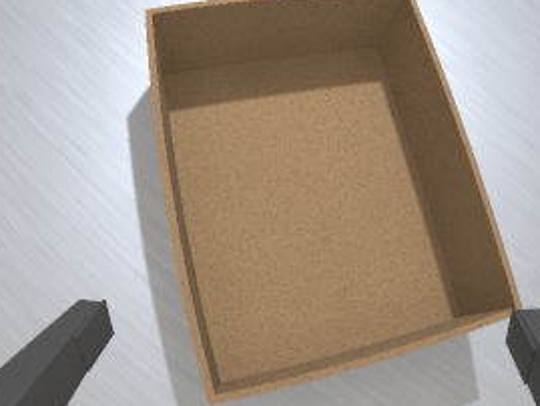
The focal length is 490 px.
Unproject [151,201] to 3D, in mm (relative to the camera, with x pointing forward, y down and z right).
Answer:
(375, 0, -93)

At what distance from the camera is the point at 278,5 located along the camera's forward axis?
340mm

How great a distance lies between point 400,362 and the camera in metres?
0.353

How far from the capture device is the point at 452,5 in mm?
454

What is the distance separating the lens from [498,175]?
0.403 m

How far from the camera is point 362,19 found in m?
0.377

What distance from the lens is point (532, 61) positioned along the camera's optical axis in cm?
44.3

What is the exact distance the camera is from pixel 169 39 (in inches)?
13.97

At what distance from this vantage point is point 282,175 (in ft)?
1.264
